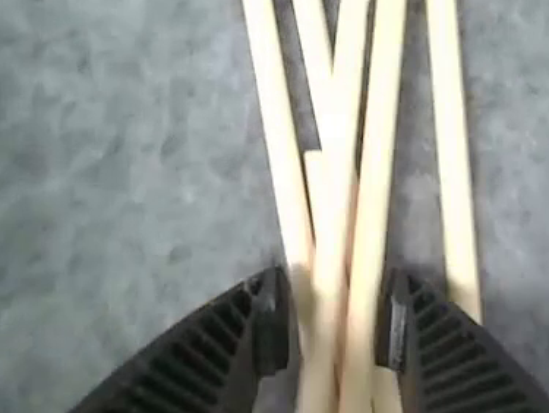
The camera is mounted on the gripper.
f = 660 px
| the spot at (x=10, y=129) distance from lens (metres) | 0.144 |
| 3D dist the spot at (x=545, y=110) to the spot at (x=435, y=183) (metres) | 0.028 |
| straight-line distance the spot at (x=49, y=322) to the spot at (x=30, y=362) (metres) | 0.009 |
